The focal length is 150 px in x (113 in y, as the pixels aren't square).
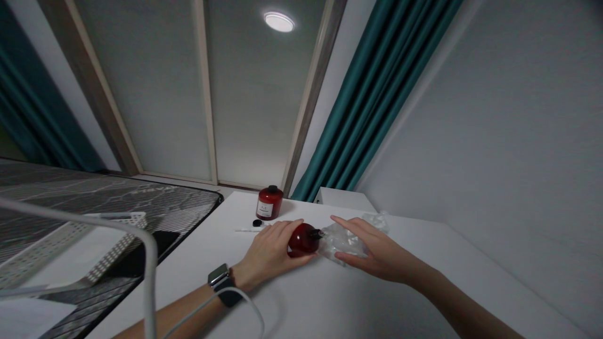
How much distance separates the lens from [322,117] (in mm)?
1073

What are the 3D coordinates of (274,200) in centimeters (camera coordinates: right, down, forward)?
(-8.0, 11.3, 43.8)

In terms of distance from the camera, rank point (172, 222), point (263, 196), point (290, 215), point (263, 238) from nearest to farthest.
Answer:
1. point (263, 238)
2. point (263, 196)
3. point (290, 215)
4. point (172, 222)

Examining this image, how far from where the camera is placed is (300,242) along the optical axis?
0.913ft

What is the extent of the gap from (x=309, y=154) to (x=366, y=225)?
1025 millimetres

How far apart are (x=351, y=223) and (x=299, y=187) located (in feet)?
4.008

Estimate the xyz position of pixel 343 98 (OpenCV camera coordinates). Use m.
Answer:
(0.265, -0.603, 0.917)

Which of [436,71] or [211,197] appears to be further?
[436,71]

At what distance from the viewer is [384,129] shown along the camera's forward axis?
1.045 metres

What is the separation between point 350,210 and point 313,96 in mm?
1015

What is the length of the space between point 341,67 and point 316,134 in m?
0.544

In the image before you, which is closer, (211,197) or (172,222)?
(172,222)

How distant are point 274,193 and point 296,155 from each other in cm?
94.4

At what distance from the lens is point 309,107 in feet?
3.575

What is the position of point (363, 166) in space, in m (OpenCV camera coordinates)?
(0.522, -0.062, 1.233)

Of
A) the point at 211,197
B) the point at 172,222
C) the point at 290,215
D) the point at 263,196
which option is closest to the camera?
the point at 263,196

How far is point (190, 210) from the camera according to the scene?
696 mm

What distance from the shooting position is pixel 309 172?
4.338ft

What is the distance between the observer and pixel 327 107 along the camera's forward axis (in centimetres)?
104.2

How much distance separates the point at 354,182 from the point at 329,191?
0.293 metres

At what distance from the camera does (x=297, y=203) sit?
57.0 cm

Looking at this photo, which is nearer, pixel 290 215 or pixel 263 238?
pixel 263 238

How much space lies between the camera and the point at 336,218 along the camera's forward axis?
0.285 meters
